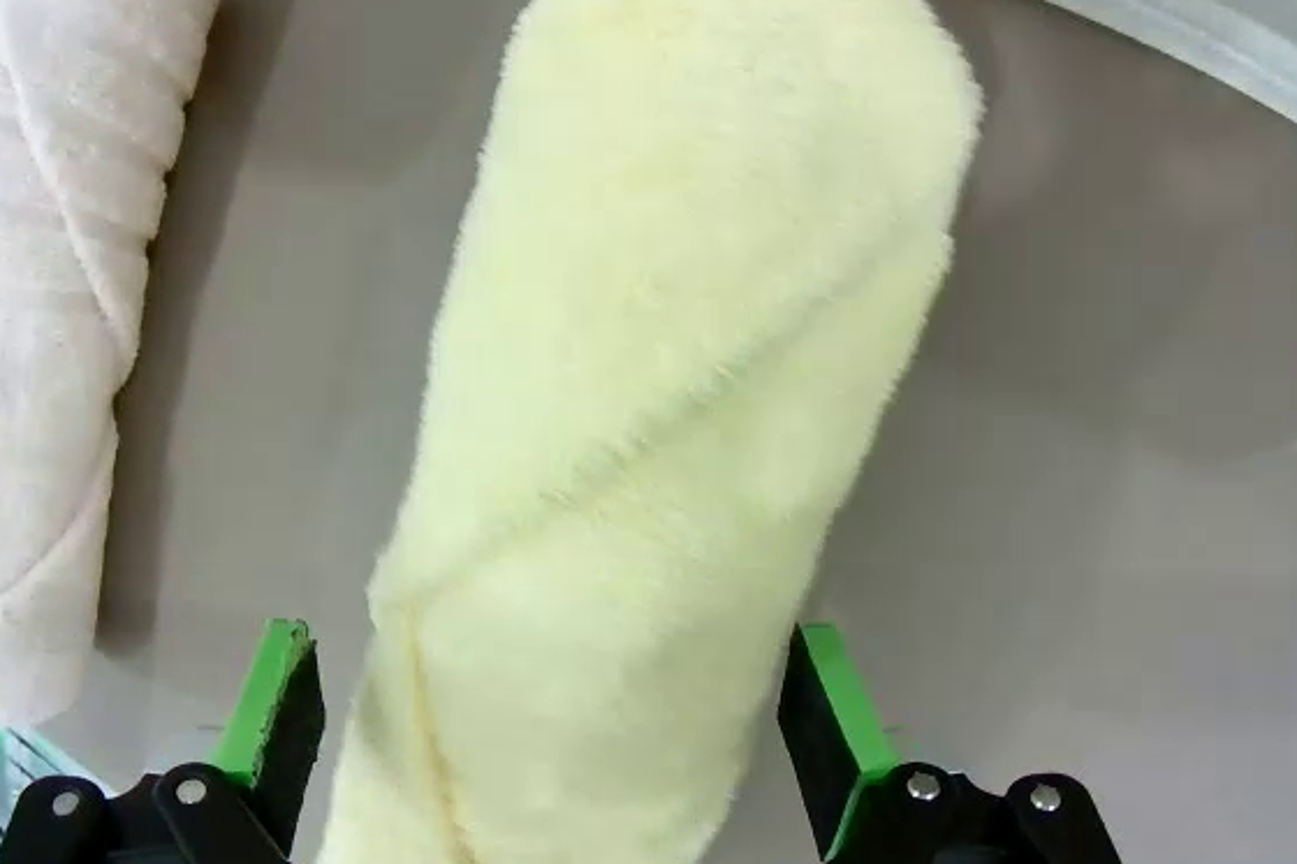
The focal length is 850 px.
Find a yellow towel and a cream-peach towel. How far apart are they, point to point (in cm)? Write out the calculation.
Yellow towel: pixel (654, 401), depth ≈ 10.0 cm
Cream-peach towel: pixel (19, 334), depth ≈ 16.4 cm
Gap across the image ≈ 13.9 cm
Depth gap = 16.4 - 10.0 = 6.4 cm
Total distance = √(gap across the image² + depth gap²) = √(13.9² + 6.4²) = 15.3 cm
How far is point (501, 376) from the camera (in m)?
0.107
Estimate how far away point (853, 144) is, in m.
0.093
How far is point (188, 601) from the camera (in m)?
0.230
